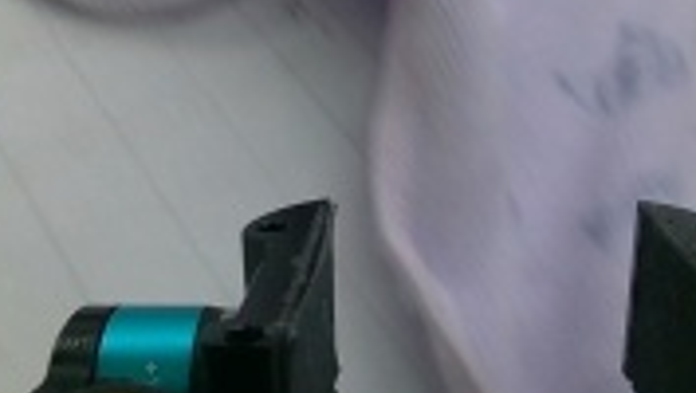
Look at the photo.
At what distance from the camera does the surface at <123, 155> appear?
(A) 6 inches (B) 9 inches
Answer:
A
What depth would a depth sensor at the camera report for the surface at <650, 84>?
(A) 12 inches (B) 8 inches (C) 19 inches
Answer:
B
Find the distance between the surface at <674, 391> and the camera.
(A) 3 inches (B) 5 inches
Answer:
A
please estimate depth for the surface at <694, 115>
(A) 4 inches (B) 14 inches (C) 2 inches (D) 8 inches
Answer:
D
